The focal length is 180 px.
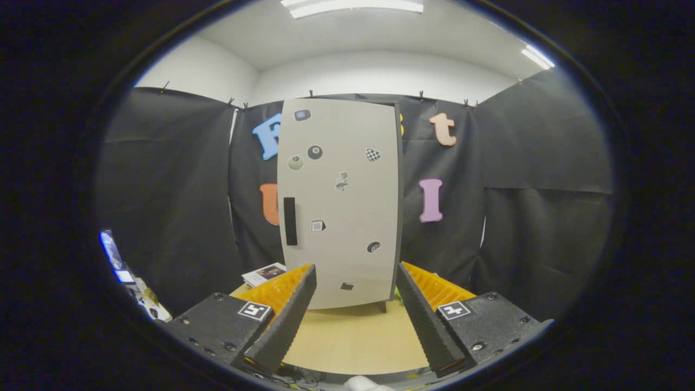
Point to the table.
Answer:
[353,337]

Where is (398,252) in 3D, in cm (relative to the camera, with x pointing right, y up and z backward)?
(15.5, -19.6, -57.2)

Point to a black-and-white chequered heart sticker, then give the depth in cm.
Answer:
[372,154], 50.7 cm

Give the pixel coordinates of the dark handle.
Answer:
(290, 220)

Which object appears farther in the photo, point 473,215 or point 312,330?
point 473,215

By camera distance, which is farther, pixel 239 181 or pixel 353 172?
pixel 239 181

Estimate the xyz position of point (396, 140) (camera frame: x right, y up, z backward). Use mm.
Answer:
(140, 228, -525)

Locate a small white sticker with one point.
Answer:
(317, 225)

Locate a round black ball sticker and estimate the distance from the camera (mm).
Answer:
(314, 153), 458 mm

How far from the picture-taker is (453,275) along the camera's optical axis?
1.119 m

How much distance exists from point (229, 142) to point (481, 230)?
78.69 inches

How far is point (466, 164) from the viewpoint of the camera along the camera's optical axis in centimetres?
104.5

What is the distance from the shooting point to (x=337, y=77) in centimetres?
108.5

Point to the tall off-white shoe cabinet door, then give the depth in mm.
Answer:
[339, 206], 494 mm

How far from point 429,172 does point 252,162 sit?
1196mm

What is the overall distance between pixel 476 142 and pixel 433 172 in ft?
1.618

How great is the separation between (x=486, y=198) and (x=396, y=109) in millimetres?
1012

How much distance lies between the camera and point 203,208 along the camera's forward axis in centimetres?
83.9

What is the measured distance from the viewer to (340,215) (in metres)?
0.498

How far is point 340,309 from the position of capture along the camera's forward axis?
674 millimetres

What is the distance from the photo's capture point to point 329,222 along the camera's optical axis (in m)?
0.490

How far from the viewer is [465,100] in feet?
3.247
